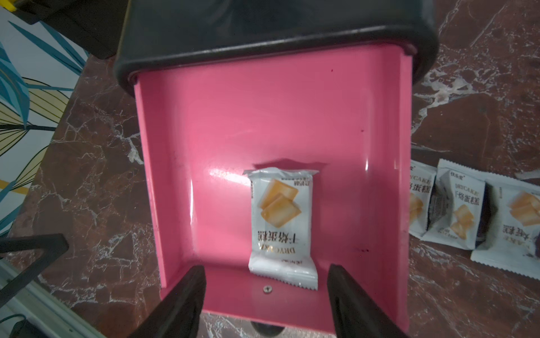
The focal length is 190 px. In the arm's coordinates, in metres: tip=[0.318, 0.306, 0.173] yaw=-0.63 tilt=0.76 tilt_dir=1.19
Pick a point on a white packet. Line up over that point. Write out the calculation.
White packet: pixel (281, 225)
Spot straight below the gripper: (280, 258)
Gap right in the image ≈ 0.001 m
Gap up in the image ≈ 0.022 m
Image right, in the arm's axes = (cos(yaw), sin(yaw)) = (cos(-0.63), sin(-0.63)) = (0.808, -0.589)
Image up, in the arm's axes = (-sin(yaw), cos(yaw)) = (0.589, 0.808)
Move = gap right · image right + gap up · image up = 0.001 · (0.808, -0.589) + 0.022 · (0.589, 0.808) = (0.014, 0.017) m
Target = tip + move = (0.318, 0.306) + (0.014, 0.017) = (0.332, 0.323) m
Distance to move = √(0.014² + 0.017²) = 0.022 m
Lined up before moving (within 0.02 m)? 0.022 ≥ 0.02, so no
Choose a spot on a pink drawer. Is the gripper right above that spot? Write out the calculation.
Pink drawer: pixel (234, 117)
Spot straight below the gripper: (280, 258)
Gap right in the image ≈ -0.034 m
Gap up in the image ≈ 0.099 m
Image right, in the arm's axes = (cos(yaw), sin(yaw)) = (cos(-0.63), sin(-0.63)) = (0.808, -0.589)
Image up, in the arm's axes = (-sin(yaw), cos(yaw)) = (0.589, 0.808)
Move = gap right · image right + gap up · image up = -0.034 · (0.808, -0.589) + 0.099 · (0.589, 0.808) = (0.031, 0.100) m
Target = tip + move = (0.318, 0.306) + (0.031, 0.100) = (0.349, 0.406) m
Distance to move = √(0.031² + 0.100²) = 0.105 m
Lined up (within 0.02 m)? 0.105 ≥ 0.02, so no
